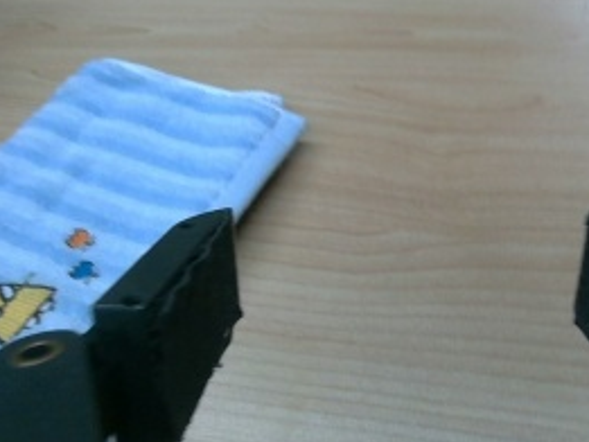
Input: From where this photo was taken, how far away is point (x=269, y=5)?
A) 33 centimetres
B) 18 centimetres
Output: A
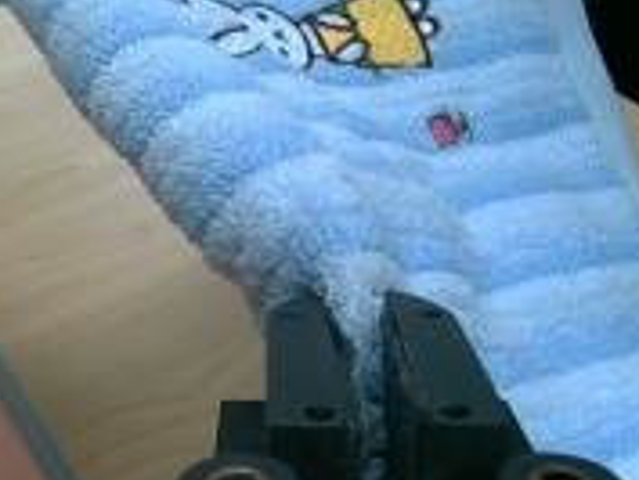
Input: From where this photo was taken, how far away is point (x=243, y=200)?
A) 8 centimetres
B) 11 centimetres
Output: B
